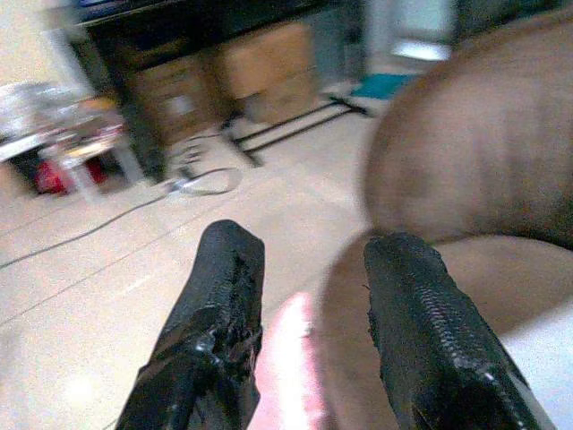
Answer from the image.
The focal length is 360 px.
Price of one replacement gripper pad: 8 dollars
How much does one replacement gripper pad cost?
8 dollars
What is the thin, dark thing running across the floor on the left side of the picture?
A cable
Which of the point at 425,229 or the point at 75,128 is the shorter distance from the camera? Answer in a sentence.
Looking at the point at 425,229 and the point at 75,128, what sits nearer the lens is the point at 425,229.
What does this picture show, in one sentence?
Two dark gripper fingers are held open in a blurry indoor room with a pale tiled floor, a rounded brown piece that looks like a seat, and some boxes in the background.
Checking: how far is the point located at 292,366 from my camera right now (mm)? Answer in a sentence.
The depth of the point located at 292,366 is 563 mm.
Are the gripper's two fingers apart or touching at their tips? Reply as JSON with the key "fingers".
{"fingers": "apart"}
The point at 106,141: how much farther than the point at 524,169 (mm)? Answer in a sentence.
Along the optical axis, the point at 106,141 is offset behind the point at 524,169 by 838 mm.
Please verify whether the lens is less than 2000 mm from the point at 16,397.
yes
